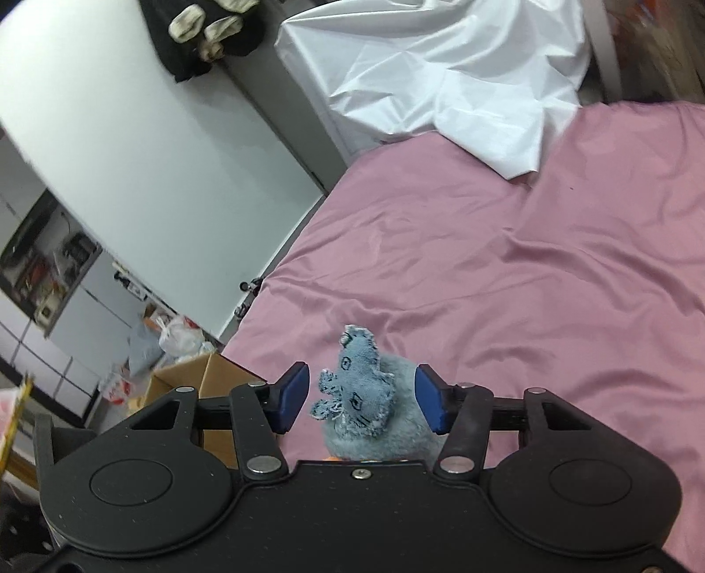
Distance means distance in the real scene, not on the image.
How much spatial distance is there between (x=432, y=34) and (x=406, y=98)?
0.198 m

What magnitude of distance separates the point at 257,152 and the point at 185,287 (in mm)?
669

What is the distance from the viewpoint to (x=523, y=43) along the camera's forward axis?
1.201 feet

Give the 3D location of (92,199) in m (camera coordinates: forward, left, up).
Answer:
(0.868, 0.982, 0.330)

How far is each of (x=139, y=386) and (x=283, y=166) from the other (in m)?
1.580

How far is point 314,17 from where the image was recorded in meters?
0.503

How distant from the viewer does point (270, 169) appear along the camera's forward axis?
139.7 cm

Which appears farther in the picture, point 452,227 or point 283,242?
point 283,242

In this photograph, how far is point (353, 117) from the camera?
21.33 inches

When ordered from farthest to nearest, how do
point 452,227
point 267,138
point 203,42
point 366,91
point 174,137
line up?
point 267,138 > point 174,137 > point 203,42 > point 366,91 > point 452,227

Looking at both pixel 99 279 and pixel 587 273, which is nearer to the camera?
pixel 587 273

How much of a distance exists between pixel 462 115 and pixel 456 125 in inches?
1.26

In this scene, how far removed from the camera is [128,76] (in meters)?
0.837

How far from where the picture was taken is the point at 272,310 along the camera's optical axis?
420mm

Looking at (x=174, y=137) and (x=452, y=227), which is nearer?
(x=452, y=227)

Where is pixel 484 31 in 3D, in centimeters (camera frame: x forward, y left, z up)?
(41.6, -21.8, 45.8)

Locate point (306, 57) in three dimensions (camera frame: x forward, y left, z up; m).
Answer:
(0.524, 0.109, 0.460)

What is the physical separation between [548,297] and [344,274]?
9.03 inches

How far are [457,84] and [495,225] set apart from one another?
0.332 m

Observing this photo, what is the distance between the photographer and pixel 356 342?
0.179 m

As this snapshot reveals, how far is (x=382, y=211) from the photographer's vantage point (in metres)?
0.414

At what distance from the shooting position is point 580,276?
20.0cm

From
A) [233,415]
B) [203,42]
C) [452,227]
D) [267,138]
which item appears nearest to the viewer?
[233,415]
